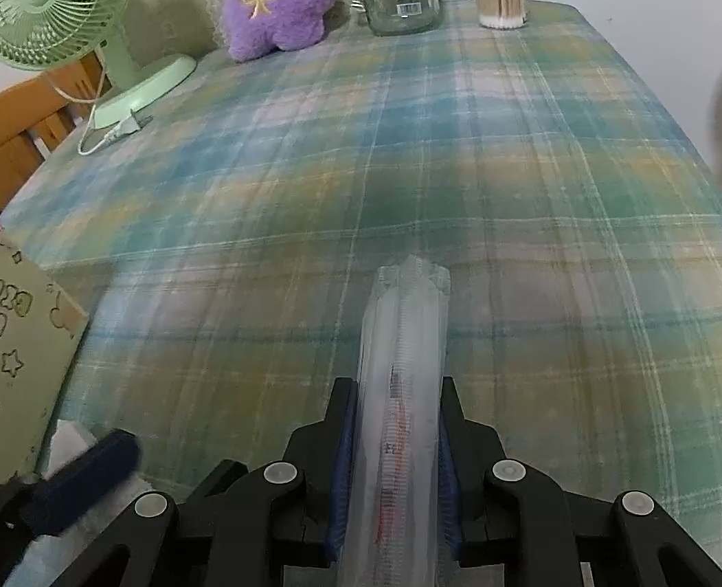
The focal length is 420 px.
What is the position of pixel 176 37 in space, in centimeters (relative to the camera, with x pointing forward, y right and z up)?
(51.3, -28.7, 38.3)

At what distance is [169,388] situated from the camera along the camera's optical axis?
17.2cm

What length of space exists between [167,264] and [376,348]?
164 mm

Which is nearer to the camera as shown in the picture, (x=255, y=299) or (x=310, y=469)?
(x=310, y=469)

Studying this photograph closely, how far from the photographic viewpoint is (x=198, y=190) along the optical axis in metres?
0.27

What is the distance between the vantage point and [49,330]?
179 mm

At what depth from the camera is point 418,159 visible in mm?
230

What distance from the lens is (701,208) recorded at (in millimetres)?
162

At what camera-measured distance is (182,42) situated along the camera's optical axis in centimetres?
52.0

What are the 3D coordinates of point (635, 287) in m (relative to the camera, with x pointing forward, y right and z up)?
(0.147, 0.112, 0.002)

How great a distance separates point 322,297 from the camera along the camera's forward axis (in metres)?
0.18

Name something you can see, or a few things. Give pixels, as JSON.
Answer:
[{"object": "clear plastic packet", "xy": [398, 431]}]

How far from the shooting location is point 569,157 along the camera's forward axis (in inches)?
8.06

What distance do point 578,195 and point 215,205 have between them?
208 mm

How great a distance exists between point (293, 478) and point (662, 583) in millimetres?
70

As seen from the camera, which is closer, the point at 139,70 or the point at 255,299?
the point at 255,299

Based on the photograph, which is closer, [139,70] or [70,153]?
[70,153]

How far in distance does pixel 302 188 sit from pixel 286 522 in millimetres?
196
